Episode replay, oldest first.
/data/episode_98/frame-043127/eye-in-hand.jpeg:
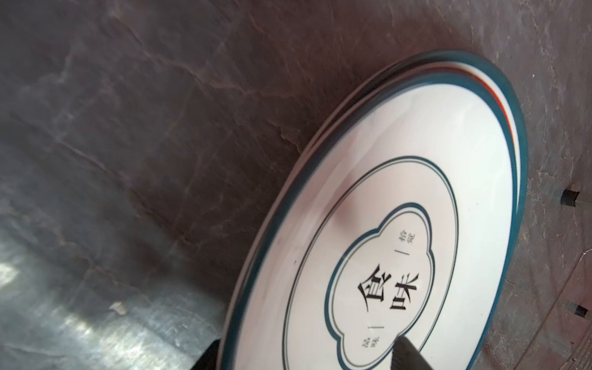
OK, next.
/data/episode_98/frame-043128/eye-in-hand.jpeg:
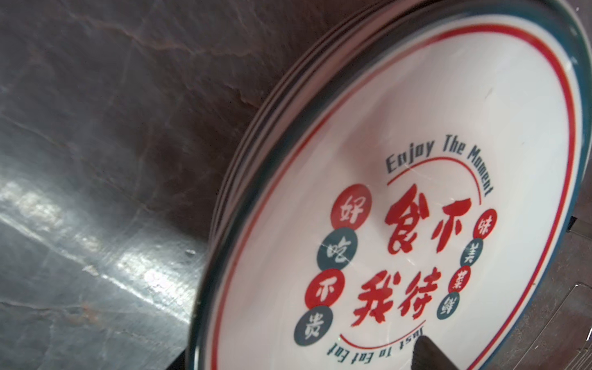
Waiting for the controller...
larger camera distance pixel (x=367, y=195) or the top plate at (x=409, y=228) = The top plate at (x=409, y=228).
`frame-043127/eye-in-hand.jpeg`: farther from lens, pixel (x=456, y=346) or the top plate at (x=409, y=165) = Pixel (x=456, y=346).
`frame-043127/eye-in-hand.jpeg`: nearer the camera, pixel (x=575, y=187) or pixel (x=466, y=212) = Pixel (x=466, y=212).
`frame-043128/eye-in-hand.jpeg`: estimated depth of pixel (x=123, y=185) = 10.1 centimetres.
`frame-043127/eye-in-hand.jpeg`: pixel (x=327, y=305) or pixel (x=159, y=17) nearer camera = Pixel (x=159, y=17).
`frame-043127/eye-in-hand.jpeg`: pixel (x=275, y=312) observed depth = 10.2 centimetres.
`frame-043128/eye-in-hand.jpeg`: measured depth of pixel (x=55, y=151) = 9.1 centimetres.
